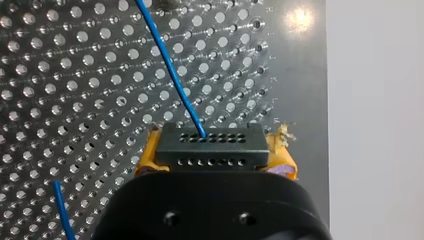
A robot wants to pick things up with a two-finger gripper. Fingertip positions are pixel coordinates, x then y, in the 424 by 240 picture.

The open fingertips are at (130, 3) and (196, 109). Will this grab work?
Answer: Yes

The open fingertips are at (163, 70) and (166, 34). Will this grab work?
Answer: No

